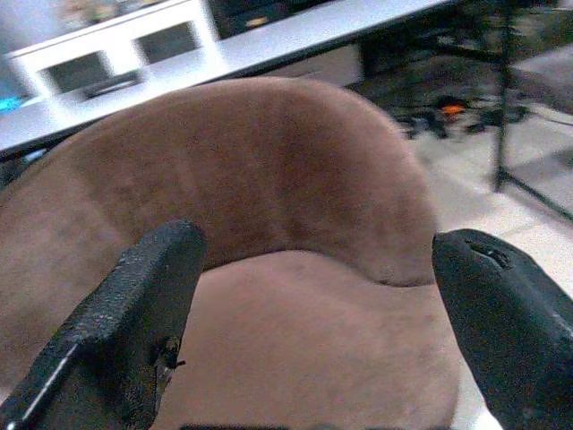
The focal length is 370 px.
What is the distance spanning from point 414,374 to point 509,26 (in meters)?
0.98

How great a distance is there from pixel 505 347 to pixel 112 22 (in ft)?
5.00

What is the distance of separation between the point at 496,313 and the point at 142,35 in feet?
4.96

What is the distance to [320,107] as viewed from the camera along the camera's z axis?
655mm

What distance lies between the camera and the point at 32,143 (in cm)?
81.0

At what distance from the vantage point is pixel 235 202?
0.74 m

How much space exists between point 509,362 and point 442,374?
51.3 centimetres

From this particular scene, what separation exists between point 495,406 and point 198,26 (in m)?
1.52

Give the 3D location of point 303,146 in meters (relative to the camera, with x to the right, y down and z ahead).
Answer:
(0.026, -0.128, 0.669)

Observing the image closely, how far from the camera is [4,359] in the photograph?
0.57m

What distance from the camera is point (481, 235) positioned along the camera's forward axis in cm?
8.7

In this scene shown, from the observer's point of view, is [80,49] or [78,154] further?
[80,49]

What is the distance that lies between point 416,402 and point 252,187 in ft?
1.52

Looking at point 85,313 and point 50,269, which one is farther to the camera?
point 50,269

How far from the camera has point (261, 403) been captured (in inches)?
19.92

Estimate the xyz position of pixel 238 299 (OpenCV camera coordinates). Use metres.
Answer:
(-0.098, 0.160, 0.697)

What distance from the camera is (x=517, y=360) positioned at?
0.222ft

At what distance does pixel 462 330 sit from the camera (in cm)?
8.7

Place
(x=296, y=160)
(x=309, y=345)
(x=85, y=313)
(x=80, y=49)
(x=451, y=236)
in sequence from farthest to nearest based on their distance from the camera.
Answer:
(x=80, y=49), (x=296, y=160), (x=309, y=345), (x=451, y=236), (x=85, y=313)

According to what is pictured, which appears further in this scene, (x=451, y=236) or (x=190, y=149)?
(x=190, y=149)

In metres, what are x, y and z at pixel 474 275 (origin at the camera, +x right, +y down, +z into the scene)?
(0.041, 0.013, 0.080)

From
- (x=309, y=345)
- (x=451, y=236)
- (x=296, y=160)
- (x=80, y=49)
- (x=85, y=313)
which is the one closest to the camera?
(x=85, y=313)

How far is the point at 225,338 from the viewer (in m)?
0.62
